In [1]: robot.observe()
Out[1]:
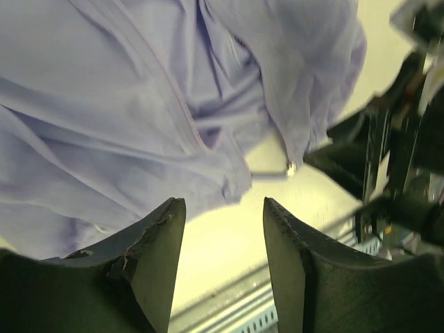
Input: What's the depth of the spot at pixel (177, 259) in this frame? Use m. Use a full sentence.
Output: The spot at pixel (177, 259) has a depth from the camera of 0.129 meters.
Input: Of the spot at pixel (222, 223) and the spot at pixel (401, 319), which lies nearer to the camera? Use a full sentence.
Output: In the depth comparison of the spot at pixel (222, 223) and the spot at pixel (401, 319), the closer one is the spot at pixel (401, 319).
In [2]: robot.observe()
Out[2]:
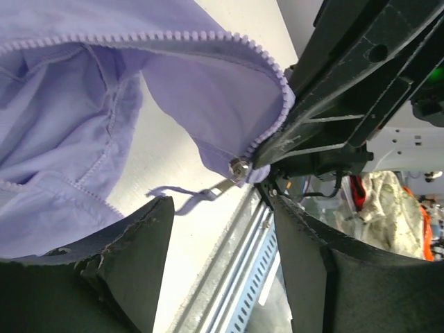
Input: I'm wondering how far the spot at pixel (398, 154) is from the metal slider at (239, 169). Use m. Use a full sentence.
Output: A straight line from the metal slider at (239, 169) to the spot at pixel (398, 154) would be 0.338 meters long.
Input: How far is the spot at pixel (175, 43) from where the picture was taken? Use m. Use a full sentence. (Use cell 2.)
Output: From the lens, the spot at pixel (175, 43) is about 0.107 meters away.
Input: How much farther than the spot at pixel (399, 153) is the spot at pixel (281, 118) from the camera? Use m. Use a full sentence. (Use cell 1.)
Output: The depth gap between the spot at pixel (399, 153) and the farther spot at pixel (281, 118) is 0.091 meters.
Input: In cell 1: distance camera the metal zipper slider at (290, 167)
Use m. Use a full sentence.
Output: The camera depth at the metal zipper slider at (290, 167) is 0.354 meters.
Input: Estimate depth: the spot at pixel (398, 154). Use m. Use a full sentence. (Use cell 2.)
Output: The distance from the camera to the spot at pixel (398, 154) comes out to 0.384 meters.
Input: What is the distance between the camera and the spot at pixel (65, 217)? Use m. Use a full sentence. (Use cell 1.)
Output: The z-distance from the camera to the spot at pixel (65, 217) is 0.231 meters.
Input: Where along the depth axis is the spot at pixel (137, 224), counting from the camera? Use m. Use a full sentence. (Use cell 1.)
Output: The spot at pixel (137, 224) lies at roughly 0.101 meters from the camera.
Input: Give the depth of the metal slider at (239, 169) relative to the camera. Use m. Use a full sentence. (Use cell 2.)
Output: The z-distance from the camera to the metal slider at (239, 169) is 0.147 meters.
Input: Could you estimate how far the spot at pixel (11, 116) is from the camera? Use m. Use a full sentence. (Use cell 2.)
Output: The picture puts the spot at pixel (11, 116) at a depth of 0.152 meters.
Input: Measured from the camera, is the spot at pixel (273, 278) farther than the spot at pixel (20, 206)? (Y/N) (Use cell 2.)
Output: Y
